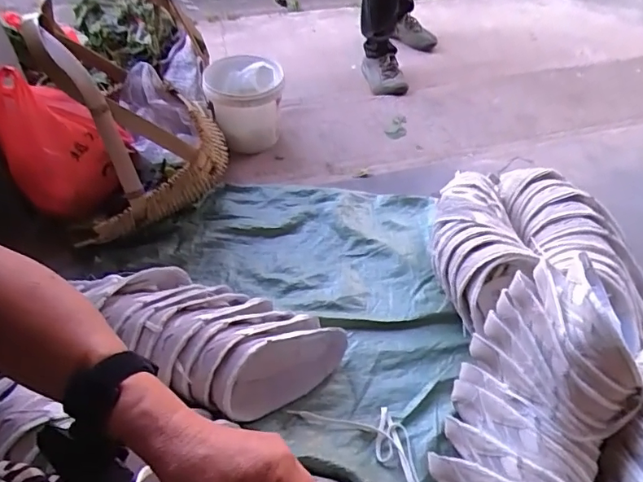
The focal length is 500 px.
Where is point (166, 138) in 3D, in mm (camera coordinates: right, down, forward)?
(-285, -189, 927)

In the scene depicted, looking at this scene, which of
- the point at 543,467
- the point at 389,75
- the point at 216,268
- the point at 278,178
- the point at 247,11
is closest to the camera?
the point at 543,467

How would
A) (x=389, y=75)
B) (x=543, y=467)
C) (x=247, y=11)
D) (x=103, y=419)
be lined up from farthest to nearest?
1. (x=247, y=11)
2. (x=389, y=75)
3. (x=543, y=467)
4. (x=103, y=419)

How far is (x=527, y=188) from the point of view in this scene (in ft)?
3.453

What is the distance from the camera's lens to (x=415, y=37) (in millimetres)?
1826

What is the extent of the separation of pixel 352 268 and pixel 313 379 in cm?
27.8

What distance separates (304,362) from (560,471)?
424mm

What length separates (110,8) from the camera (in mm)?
1330

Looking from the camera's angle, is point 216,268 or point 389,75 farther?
point 389,75

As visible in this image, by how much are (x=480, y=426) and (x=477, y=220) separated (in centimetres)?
38.3

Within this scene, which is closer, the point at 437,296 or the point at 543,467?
the point at 543,467

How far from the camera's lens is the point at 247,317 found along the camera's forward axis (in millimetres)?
842

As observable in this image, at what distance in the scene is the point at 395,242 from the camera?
109.8 cm

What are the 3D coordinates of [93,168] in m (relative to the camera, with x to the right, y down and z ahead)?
(-0.462, -0.148, 1.022)

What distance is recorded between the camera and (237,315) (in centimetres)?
84.0

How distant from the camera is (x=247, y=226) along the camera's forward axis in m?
1.121

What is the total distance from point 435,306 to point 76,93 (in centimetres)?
74.0

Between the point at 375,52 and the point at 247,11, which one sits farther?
the point at 247,11

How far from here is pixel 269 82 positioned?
1221 mm

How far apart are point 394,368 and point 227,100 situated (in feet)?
2.381

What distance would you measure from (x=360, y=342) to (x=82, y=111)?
0.716m

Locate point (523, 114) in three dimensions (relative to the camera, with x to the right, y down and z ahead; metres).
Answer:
(0.589, -0.368, 1.469)

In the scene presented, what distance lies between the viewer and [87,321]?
36.6 cm
